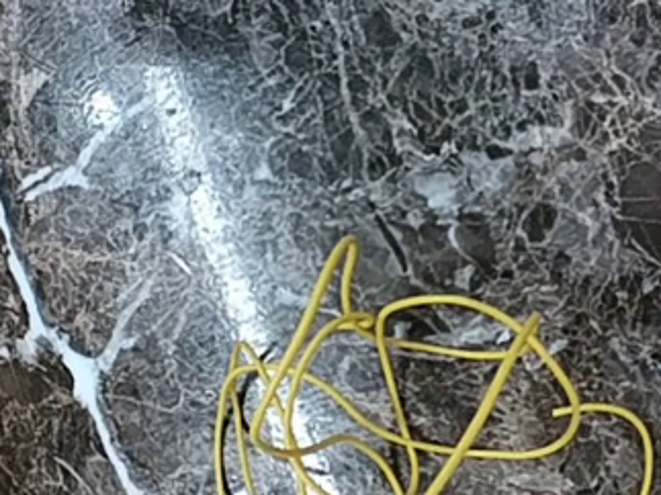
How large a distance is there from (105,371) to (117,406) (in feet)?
0.039

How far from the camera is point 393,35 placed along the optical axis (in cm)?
19.0

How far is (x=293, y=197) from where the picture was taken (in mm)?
200

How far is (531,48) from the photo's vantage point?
178 mm

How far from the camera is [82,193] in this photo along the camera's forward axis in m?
0.224

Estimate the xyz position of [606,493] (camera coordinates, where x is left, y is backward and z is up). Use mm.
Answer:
(-73, -173, -68)

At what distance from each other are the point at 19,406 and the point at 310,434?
0.113 metres

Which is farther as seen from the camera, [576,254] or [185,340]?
[185,340]

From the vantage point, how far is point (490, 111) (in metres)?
0.182

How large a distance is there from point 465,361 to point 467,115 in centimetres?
6.6

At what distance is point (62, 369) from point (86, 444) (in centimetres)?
2.7

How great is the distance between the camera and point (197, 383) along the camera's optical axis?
0.211 metres

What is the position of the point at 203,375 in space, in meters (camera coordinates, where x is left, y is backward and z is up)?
(0.039, -0.210, -0.039)

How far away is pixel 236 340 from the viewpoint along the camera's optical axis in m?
0.206

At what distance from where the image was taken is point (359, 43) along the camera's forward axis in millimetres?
194

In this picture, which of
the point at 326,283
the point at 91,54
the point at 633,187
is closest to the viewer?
the point at 633,187

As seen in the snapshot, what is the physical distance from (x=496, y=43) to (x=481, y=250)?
0.056 m

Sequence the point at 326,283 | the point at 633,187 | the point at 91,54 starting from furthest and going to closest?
the point at 91,54 > the point at 326,283 > the point at 633,187

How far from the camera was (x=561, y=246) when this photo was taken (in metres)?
0.176

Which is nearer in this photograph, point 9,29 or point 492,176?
point 492,176

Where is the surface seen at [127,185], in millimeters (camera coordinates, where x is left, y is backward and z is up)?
(65, -218, 19)

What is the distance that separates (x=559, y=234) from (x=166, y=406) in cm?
12.9

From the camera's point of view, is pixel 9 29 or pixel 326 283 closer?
pixel 326 283
